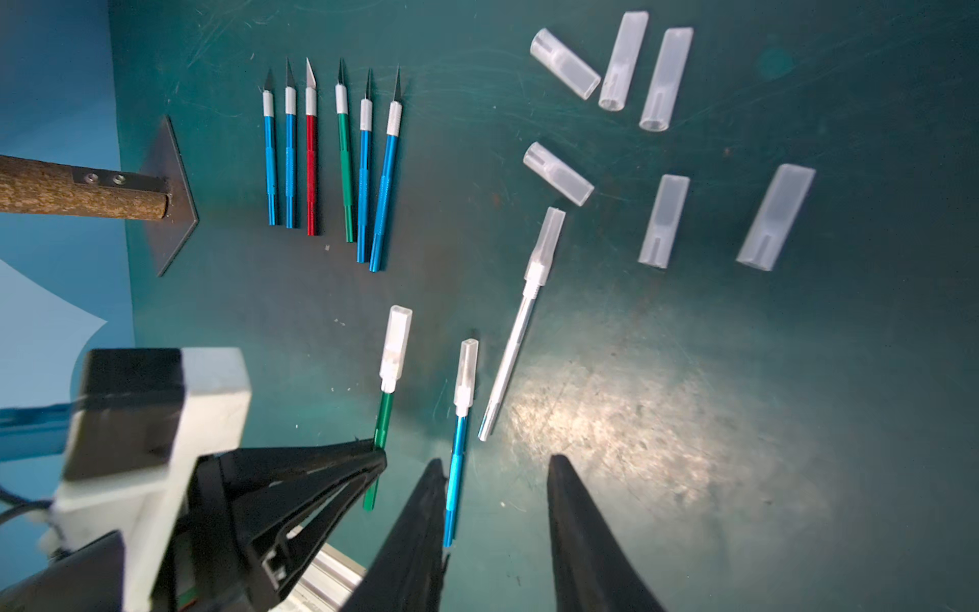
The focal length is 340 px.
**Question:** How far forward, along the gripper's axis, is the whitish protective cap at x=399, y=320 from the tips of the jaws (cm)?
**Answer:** 13.5

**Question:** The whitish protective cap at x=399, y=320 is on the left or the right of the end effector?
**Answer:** left

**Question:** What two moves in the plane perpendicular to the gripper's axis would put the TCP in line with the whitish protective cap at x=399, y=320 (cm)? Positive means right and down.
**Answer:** [-6.3, 3.4]

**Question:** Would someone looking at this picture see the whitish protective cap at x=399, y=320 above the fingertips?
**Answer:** yes

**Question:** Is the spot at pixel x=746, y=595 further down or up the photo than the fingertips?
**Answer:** down

